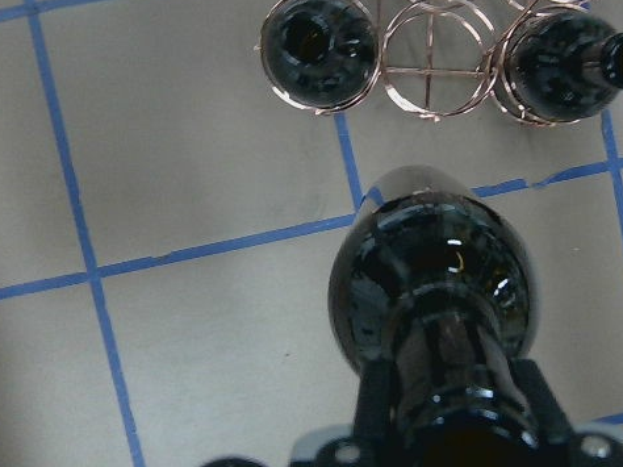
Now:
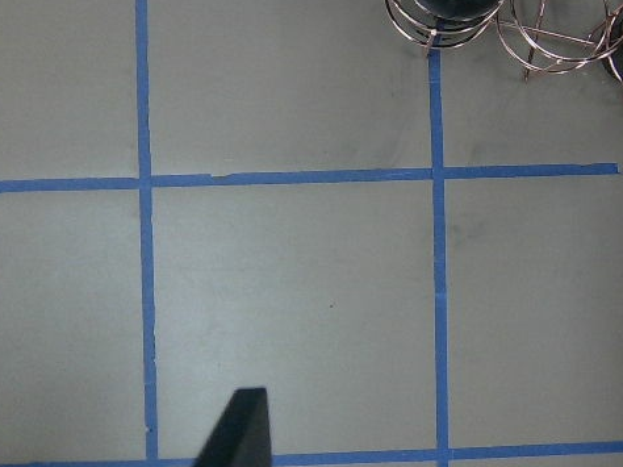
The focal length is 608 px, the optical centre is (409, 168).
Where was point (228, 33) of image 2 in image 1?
[142, 124]
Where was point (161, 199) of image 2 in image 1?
[111, 287]
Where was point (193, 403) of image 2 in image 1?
[178, 463]
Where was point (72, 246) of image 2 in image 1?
[39, 344]
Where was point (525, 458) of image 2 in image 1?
hidden
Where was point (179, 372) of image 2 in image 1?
[160, 439]
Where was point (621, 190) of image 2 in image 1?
[532, 201]
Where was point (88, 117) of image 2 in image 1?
[28, 225]
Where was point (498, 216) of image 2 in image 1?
hidden
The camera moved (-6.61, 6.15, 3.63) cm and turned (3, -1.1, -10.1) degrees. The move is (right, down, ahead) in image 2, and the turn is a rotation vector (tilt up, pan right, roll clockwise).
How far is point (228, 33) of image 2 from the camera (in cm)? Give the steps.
Match in image 1: (142, 124)
Lens distortion: small
Without the rotation = (142, 124) rotated by (-3, 1.1, 10.1) degrees = (166, 111)
Disparity in y = 111 − 33 = 78 px
Pixels from centre = 111 − 168 = -57 px
Depth = (focal length × move down − pixels from centre × move ahead) / disparity = (608 × 6.15 − (-57) × 3.63) / 78 = (3739.2 − (-206.91)) / 78 = 3946.11 / 78 = 50.6 cm
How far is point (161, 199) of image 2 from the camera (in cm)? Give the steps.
Match in image 1: (111, 287)
Lens distortion: small
Without the rotation = (111, 287) rotated by (-3, 1.1, 10.1) degrees = (104, 266)
Disparity in y = 266 − 199 = 67 px
Pixels from centre = 266 − 168 = 98 px
Depth = (focal length × move down − pixels from centre × move ahead) / disparity = (608 × 6.15 − 98 × 3.63) / 67 = (3739.2 − 355.74) / 67 = 3383.46 / 67 = 50.5 cm
